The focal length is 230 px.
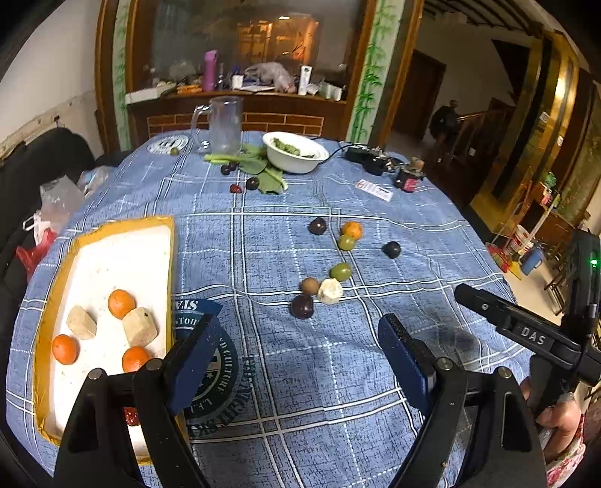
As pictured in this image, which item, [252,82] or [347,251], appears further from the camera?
[252,82]

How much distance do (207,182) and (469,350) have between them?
0.538 m

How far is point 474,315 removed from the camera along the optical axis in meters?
0.285

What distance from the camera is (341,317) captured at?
265 millimetres

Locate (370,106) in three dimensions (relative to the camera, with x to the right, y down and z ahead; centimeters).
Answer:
(43.0, -88.5, 114.6)

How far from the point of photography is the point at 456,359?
0.231 metres

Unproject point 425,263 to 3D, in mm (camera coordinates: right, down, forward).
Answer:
(215, 18, 353)

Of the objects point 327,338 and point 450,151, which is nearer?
point 327,338

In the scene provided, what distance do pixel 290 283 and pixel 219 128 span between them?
39.7 centimetres

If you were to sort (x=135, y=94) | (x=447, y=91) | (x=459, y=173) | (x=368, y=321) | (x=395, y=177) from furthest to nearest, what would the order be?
(x=447, y=91) > (x=459, y=173) > (x=135, y=94) > (x=395, y=177) > (x=368, y=321)

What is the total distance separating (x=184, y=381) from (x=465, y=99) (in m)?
5.281

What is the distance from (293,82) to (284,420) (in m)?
1.277

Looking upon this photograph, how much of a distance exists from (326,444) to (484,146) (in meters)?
3.719

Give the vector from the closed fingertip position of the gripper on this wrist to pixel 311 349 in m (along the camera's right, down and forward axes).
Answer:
(0.013, 0.064, 0.092)

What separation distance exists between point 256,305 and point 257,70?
122.6 cm

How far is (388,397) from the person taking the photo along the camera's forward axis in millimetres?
196

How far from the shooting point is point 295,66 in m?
0.955

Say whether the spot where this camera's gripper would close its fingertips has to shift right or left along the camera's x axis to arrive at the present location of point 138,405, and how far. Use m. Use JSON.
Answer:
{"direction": "left", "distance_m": 0.049}

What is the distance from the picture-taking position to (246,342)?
0.226 m

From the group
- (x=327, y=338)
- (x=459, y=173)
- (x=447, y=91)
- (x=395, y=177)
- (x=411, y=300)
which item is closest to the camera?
(x=327, y=338)

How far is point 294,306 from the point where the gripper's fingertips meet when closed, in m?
0.124

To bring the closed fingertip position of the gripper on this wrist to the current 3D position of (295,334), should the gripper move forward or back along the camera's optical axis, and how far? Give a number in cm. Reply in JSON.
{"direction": "forward", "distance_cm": 10.0}

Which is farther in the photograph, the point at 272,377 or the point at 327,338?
the point at 327,338

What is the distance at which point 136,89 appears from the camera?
0.787 m

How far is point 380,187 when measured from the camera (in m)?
0.518

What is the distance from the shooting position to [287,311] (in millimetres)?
261

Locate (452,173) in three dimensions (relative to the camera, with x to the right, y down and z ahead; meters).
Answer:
(2.186, -1.137, 2.633)
